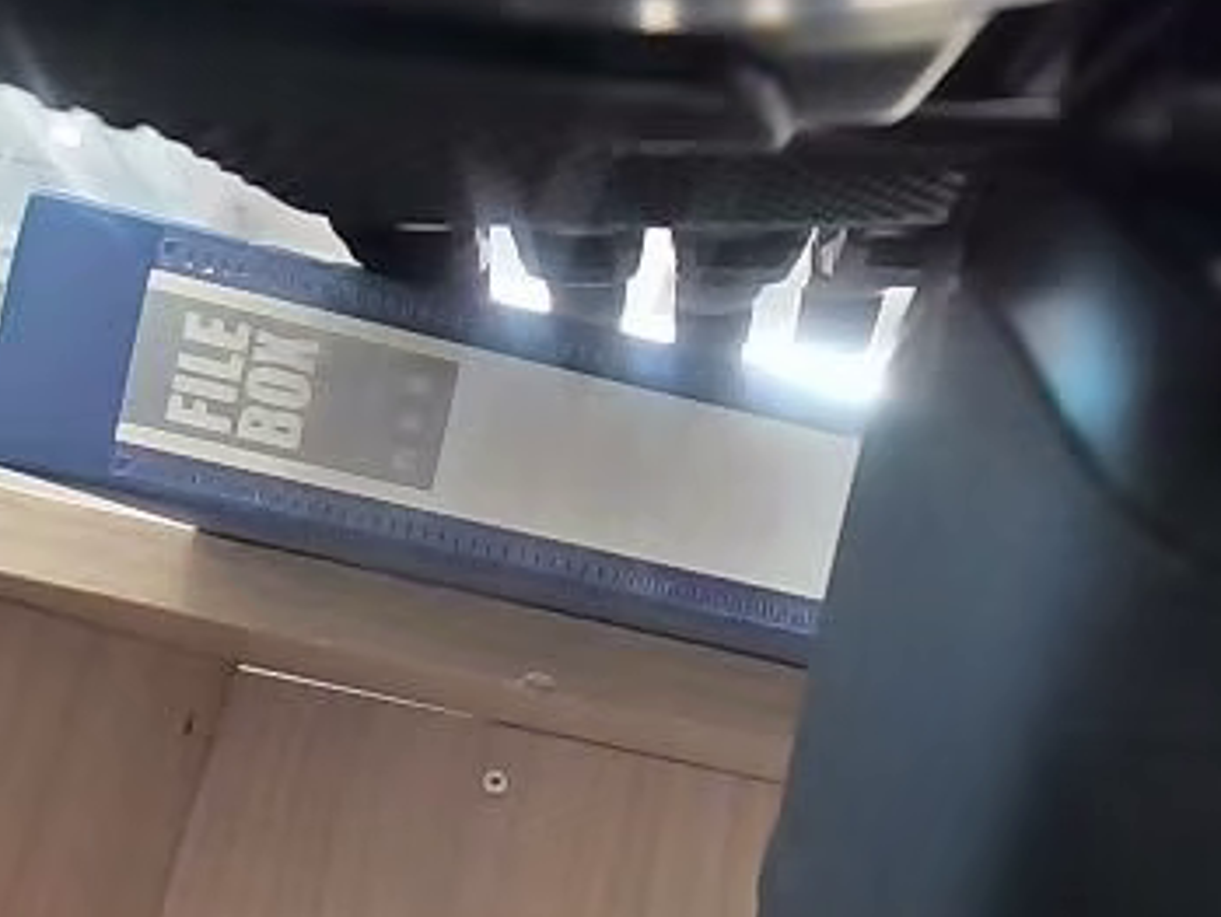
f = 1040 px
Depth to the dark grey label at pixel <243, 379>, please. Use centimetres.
14.5 centimetres

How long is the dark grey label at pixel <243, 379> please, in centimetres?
4.5 centimetres

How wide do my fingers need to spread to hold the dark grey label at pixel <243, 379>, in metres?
0.018 metres

